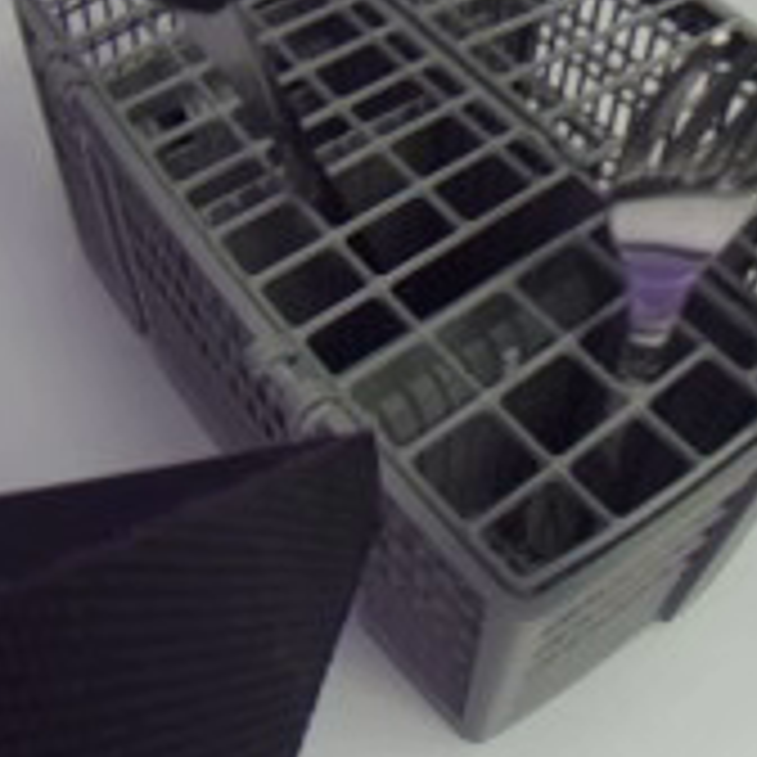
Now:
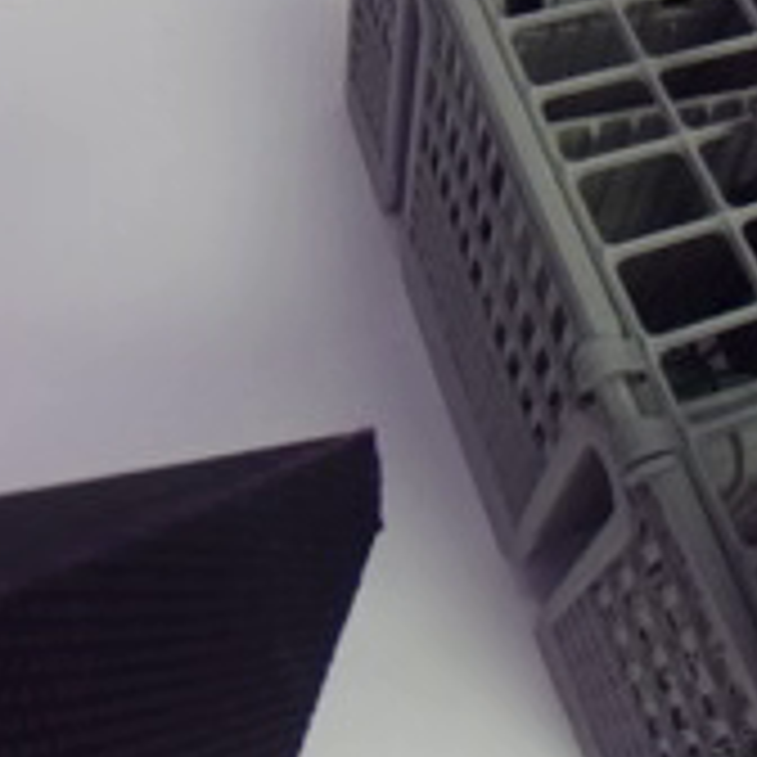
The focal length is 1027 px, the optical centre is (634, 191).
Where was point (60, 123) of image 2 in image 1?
out of view
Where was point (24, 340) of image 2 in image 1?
out of view
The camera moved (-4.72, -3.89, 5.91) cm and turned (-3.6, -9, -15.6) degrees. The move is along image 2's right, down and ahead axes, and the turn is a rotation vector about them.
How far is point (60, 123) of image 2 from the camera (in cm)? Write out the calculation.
Same point in image 1: out of view, so can't triangulate
Depth ≈ 26.3 cm
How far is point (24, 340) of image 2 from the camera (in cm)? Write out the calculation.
Same point in image 1: out of view, so can't triangulate
Depth ≈ 22.5 cm
